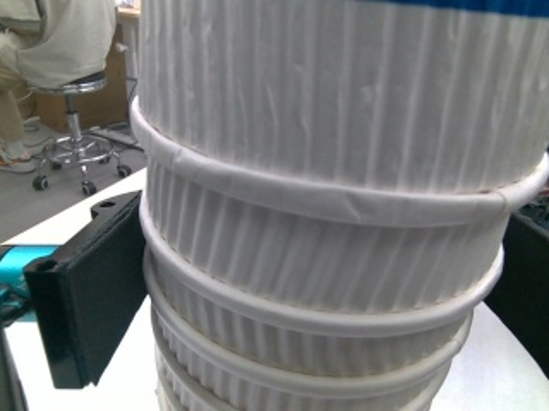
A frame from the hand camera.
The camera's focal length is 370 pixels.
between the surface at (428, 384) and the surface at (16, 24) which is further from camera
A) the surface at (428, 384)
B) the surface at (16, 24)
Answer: B) the surface at (16, 24)
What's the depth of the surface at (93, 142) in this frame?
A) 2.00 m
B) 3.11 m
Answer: A) 2.00 m
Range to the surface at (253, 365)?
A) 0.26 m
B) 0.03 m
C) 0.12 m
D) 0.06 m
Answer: D) 0.06 m
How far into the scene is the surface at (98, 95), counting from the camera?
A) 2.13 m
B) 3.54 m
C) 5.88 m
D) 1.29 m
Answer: A) 2.13 m
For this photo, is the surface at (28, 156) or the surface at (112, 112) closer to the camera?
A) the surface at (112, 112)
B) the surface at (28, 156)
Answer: B) the surface at (28, 156)
